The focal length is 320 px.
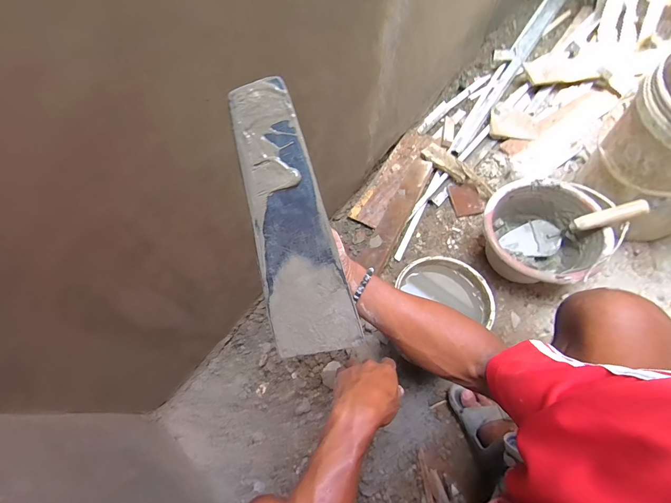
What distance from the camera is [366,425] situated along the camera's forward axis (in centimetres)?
34.7

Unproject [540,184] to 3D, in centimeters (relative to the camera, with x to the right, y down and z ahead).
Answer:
(45.6, -15.0, 72.2)

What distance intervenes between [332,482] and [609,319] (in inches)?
13.80

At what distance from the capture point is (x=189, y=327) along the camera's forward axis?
60.2 cm

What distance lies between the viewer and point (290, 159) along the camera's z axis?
33.6 centimetres

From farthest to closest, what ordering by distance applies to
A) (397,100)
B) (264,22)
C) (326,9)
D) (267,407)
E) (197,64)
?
(397,100)
(267,407)
(326,9)
(264,22)
(197,64)

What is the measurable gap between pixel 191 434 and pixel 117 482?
22.9 centimetres

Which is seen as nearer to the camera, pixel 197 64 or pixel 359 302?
pixel 197 64

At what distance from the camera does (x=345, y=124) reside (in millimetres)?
678

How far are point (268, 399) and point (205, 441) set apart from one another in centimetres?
14.2

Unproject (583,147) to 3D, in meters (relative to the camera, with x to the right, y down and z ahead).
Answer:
(0.715, -0.301, 0.936)

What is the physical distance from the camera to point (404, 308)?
0.430 m

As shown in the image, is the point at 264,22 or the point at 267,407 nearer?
the point at 264,22

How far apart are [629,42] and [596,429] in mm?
1525

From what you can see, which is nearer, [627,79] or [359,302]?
[359,302]

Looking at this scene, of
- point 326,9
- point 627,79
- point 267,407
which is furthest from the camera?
point 627,79

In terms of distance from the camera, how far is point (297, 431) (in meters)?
0.665

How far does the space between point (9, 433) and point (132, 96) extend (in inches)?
15.39

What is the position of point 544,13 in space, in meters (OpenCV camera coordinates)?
(0.772, -0.880, 1.201)

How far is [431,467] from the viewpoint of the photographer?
0.626 meters

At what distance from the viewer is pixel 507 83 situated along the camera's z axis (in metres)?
1.023

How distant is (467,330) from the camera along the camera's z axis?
1.373 ft

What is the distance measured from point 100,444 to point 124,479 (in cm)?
5.8
